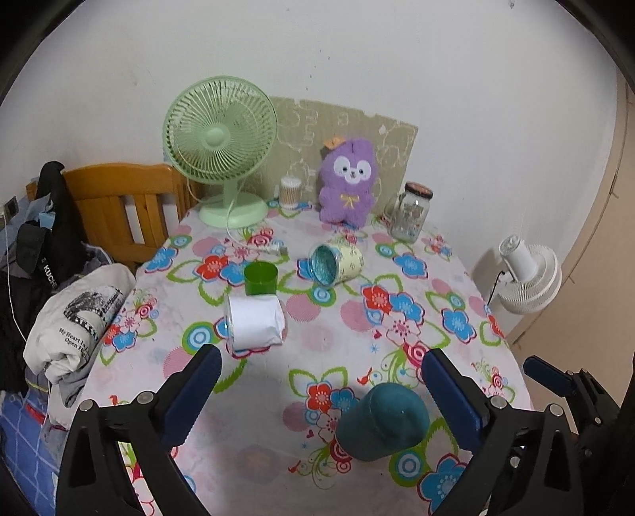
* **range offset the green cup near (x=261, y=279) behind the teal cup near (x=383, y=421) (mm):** 211
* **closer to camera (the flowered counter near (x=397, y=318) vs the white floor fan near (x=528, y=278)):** flowered counter
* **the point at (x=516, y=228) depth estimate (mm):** 730
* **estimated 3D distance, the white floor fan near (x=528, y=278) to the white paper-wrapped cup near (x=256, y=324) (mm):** 861
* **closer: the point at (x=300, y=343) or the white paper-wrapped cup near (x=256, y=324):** white paper-wrapped cup near (x=256, y=324)
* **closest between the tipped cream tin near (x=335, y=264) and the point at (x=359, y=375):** point at (x=359, y=375)
